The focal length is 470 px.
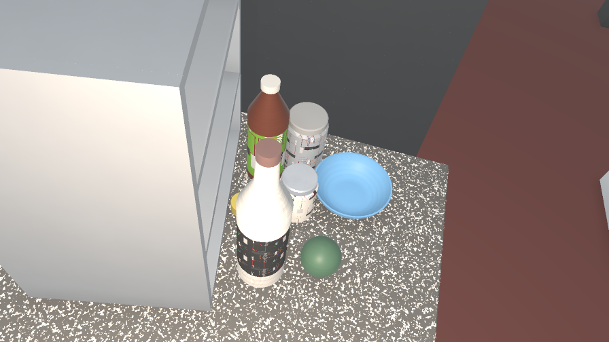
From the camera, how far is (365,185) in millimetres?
889

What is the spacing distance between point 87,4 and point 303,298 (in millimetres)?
519

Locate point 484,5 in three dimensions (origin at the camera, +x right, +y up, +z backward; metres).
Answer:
(0.398, 0.365, -1.041)

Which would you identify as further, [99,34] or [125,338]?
[125,338]

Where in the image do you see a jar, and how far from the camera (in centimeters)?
(301, 189), 75.4 centimeters

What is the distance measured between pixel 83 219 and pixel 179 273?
151 millimetres

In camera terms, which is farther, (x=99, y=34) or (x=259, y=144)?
(x=259, y=144)

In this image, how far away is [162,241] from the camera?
0.55 m

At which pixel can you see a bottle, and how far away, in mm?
(264, 219), 596 mm

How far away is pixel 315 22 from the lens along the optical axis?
3.870ft

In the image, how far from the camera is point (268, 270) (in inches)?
27.72

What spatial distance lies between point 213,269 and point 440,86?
2.612 feet

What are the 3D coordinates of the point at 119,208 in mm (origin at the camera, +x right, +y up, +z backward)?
(-194, -40, -496)

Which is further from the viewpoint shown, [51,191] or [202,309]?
[202,309]

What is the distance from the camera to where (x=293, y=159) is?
34.05 inches

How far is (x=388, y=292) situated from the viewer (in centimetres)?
76.7

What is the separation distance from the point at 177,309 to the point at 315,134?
1.174ft

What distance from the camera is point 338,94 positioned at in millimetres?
1343

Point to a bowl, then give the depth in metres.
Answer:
(353,185), 0.886 metres

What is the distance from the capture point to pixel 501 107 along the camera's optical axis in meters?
2.16
